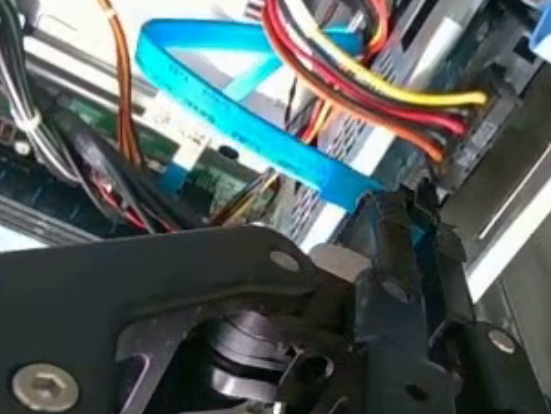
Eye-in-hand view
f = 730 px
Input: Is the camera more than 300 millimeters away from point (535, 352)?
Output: no
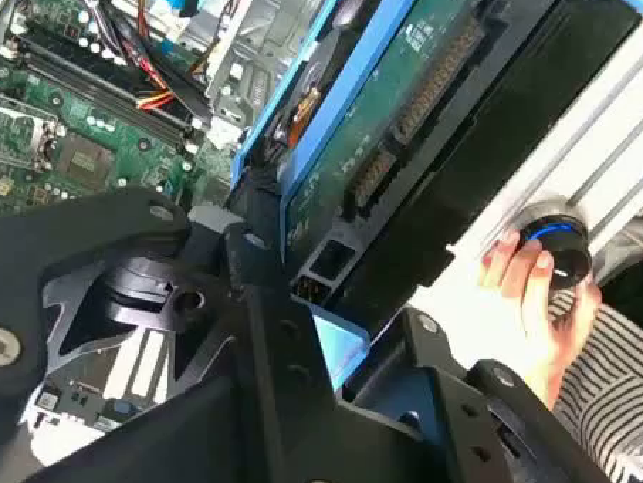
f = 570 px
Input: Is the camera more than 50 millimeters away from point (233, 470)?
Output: yes
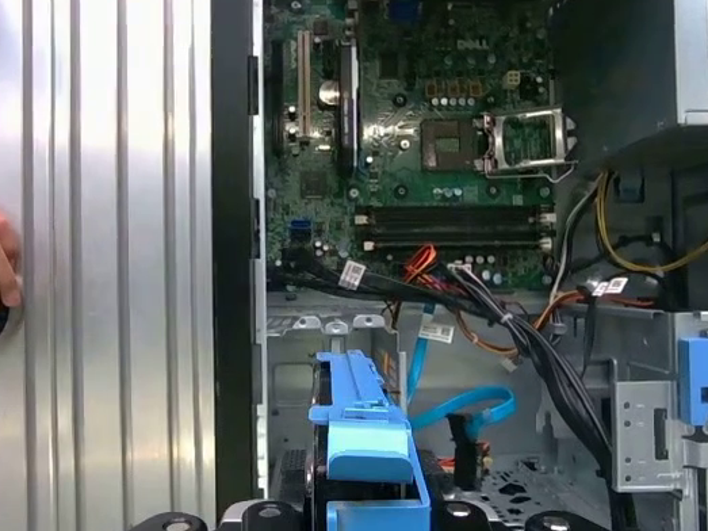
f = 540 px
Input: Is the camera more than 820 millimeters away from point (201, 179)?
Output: no
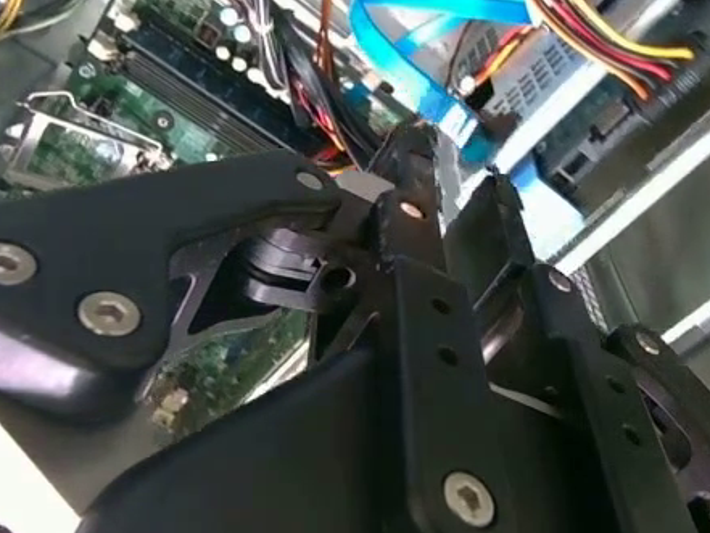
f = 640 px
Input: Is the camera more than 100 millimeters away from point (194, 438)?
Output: no
